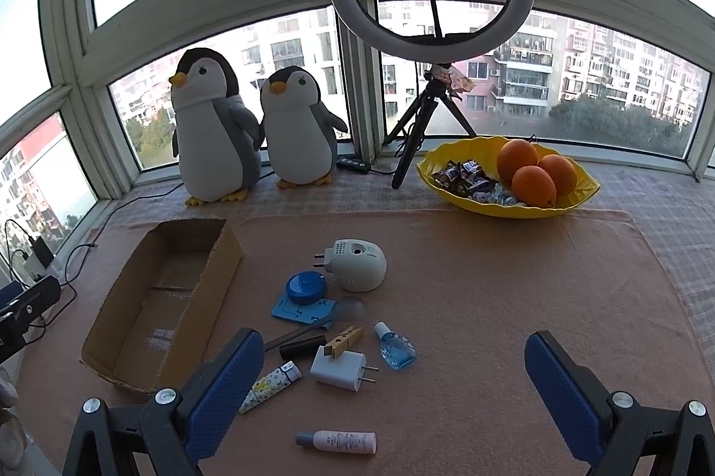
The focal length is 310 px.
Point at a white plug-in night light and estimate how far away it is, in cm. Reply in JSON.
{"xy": [356, 265], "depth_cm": 34.3}
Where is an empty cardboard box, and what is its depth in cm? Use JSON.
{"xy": [160, 300], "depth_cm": 35.8}
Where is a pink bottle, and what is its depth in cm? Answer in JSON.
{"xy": [341, 441], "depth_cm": 22.5}
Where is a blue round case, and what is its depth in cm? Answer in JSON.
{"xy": [305, 286], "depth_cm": 35.6}
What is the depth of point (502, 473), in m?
0.20
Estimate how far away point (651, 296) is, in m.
0.32
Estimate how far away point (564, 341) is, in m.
0.29
